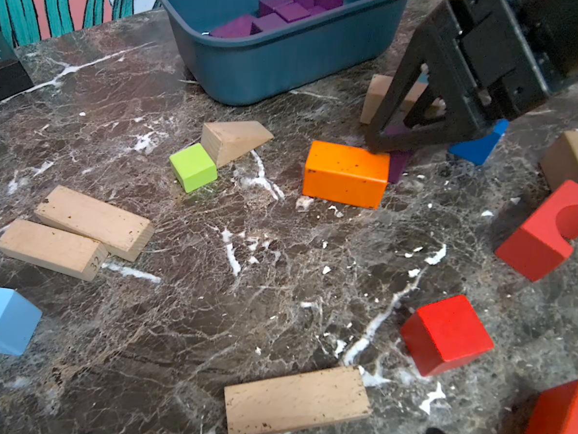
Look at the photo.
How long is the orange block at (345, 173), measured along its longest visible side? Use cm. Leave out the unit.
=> 5.9
